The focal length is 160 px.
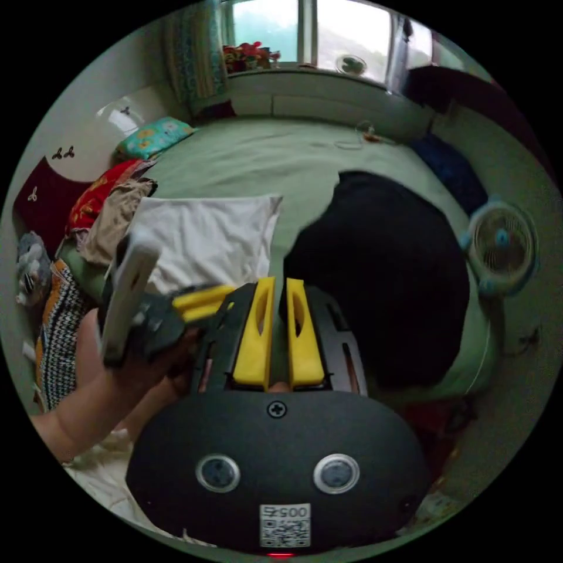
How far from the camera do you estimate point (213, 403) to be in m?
0.04

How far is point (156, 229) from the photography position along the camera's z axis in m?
0.40

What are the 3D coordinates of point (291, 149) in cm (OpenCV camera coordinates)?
(3.6, -62.0, 59.7)

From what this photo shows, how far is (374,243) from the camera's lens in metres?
0.20

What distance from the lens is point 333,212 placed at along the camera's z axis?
25.7 centimetres

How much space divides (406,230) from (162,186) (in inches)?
32.64

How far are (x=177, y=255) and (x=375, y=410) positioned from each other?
17.58 inches

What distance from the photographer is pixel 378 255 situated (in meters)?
0.20

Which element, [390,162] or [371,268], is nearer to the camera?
[371,268]

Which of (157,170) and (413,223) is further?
(157,170)

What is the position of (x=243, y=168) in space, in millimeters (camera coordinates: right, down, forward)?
(-150, -440, 509)

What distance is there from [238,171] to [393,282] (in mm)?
602

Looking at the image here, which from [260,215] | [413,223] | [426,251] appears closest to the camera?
[426,251]

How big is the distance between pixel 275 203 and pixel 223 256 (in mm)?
201

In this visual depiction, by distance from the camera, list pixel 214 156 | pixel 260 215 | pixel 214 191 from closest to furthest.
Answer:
pixel 260 215 → pixel 214 191 → pixel 214 156

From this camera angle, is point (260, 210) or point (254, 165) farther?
point (254, 165)

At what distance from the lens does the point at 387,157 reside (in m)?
0.63

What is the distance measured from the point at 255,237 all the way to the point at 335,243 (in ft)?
0.62

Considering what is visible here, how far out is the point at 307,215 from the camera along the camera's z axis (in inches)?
15.33

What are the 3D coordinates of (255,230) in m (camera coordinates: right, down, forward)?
(-0.063, -0.125, 0.355)

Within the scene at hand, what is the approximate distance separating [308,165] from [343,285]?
1.793ft

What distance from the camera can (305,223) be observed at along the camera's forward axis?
1.238 ft

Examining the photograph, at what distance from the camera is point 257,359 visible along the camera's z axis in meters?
0.07
